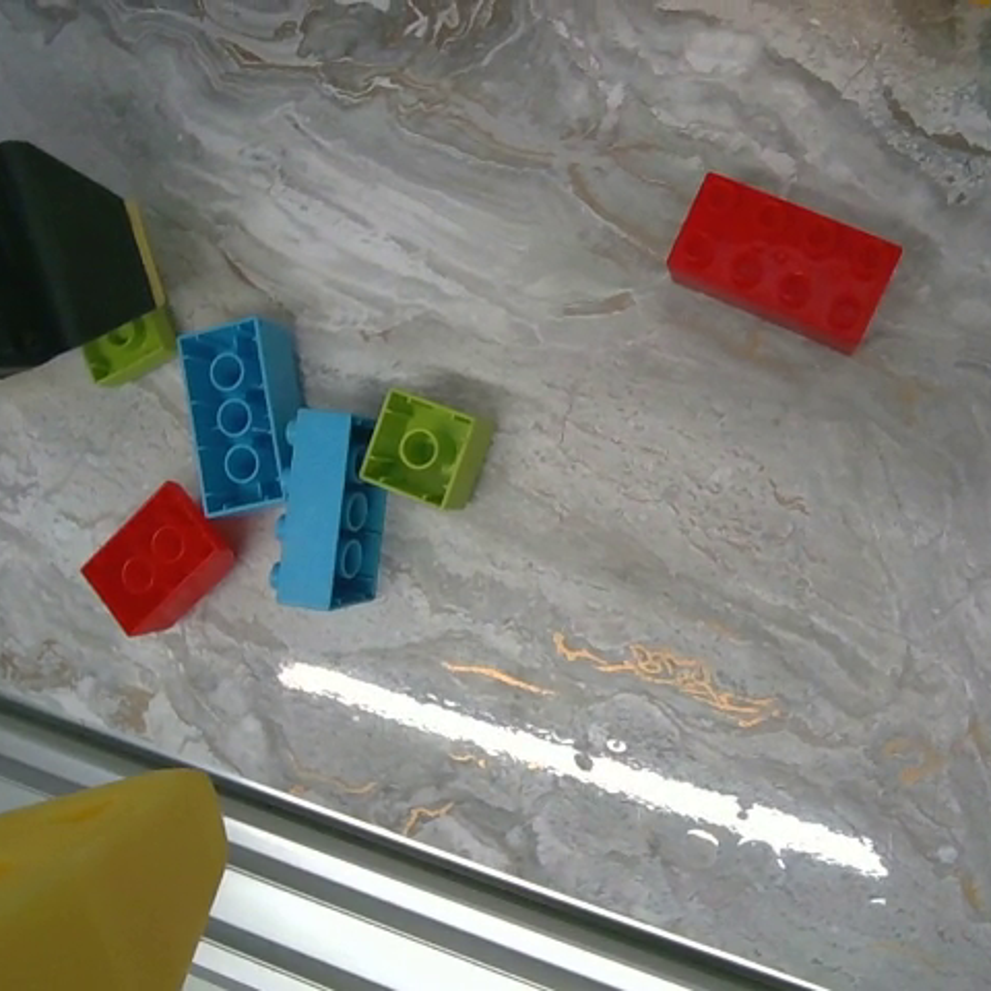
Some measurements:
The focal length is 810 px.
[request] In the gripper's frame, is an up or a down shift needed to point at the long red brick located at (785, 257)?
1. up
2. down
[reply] 1
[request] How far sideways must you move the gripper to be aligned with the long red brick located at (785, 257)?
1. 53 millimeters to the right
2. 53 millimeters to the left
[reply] 1
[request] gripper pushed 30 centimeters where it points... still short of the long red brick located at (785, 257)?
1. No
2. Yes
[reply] 1
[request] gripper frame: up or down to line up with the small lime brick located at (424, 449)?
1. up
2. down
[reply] 2
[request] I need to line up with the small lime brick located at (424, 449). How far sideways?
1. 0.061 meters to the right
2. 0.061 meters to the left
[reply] 2
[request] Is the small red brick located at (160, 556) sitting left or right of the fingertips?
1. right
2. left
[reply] 2
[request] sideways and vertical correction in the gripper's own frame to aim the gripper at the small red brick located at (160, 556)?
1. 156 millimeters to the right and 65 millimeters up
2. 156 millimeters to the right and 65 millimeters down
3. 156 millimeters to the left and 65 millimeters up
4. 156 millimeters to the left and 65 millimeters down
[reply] 4
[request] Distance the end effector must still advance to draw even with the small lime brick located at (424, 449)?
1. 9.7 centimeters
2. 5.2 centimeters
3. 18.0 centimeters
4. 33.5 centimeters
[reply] 3
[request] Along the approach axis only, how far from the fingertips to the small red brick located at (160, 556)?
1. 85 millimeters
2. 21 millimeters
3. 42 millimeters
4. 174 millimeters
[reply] 4
